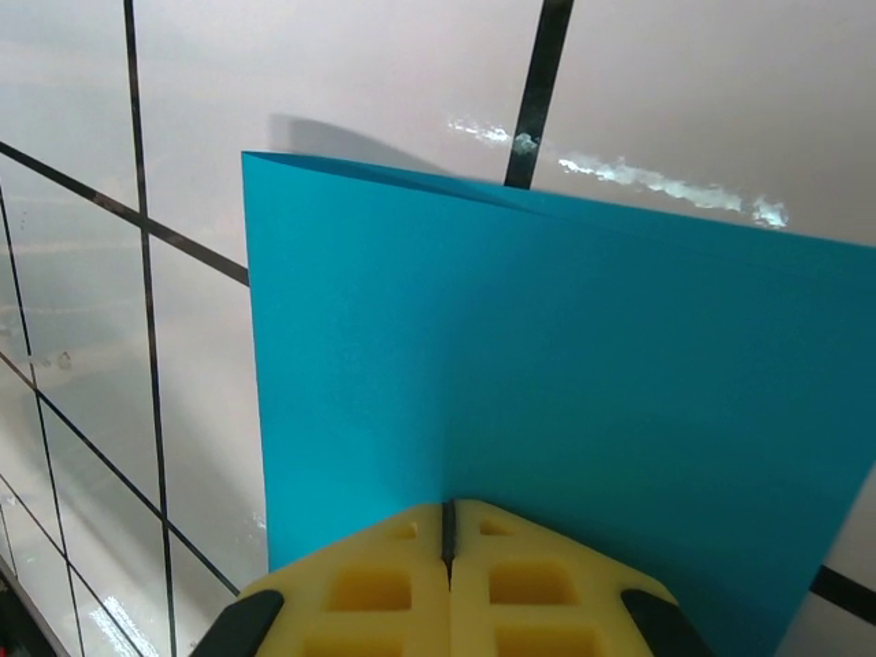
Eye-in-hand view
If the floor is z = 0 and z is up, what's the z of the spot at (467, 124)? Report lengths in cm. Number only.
0.0

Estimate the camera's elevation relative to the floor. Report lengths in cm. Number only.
6.7

